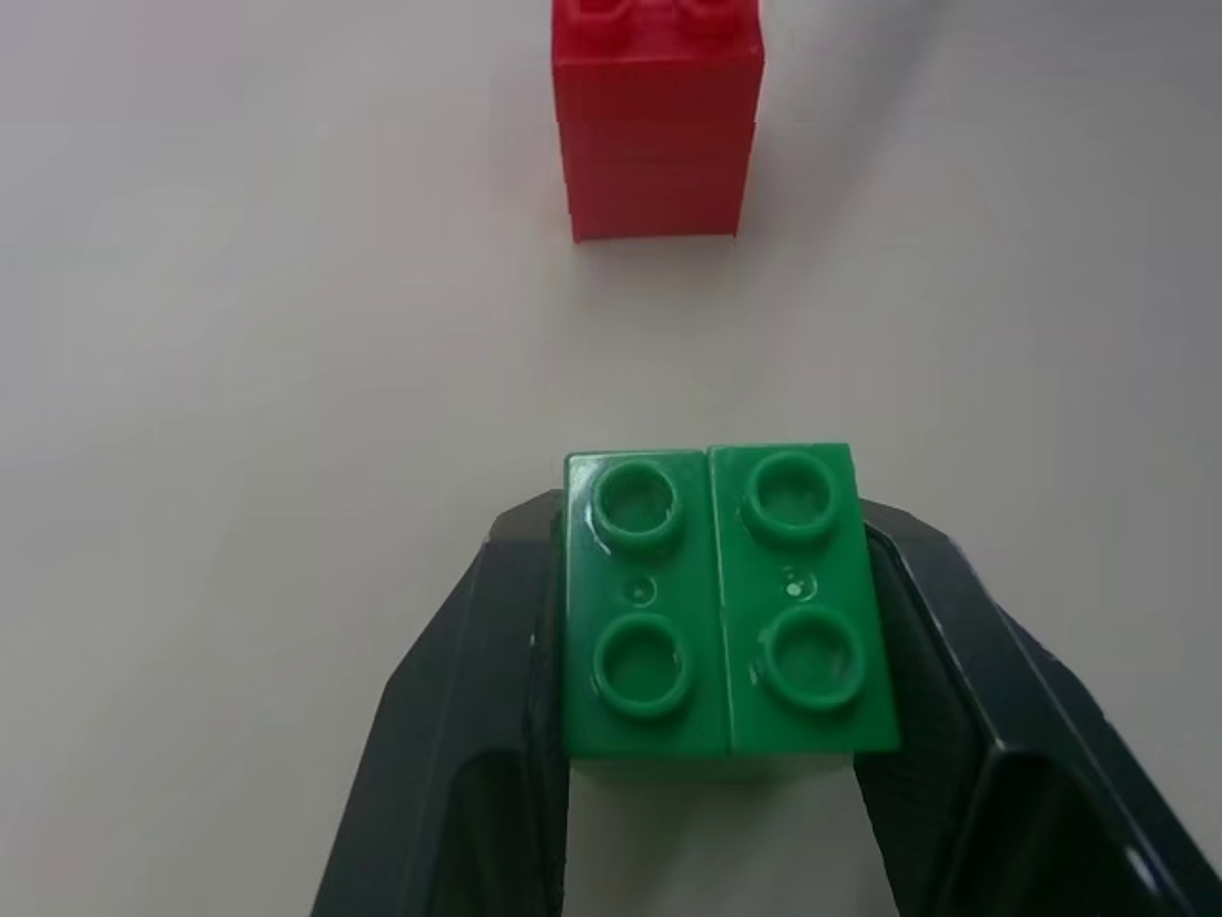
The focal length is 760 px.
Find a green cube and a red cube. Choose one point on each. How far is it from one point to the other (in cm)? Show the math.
Green cube: pixel (724, 597), depth ≈ 7.6 cm
Red cube: pixel (655, 117), depth ≈ 12.1 cm
Difference in the image plane ≈ 7.0 cm
Depth difference = 12.1 − 7.6 = 4.5 cm
Straight-line distance = √(difference in the image plane² + depth difference²) = √(7.0² + 4.5²) = 8.3 cm
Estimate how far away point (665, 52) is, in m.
0.11
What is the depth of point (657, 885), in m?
0.09
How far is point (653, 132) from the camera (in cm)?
12.4
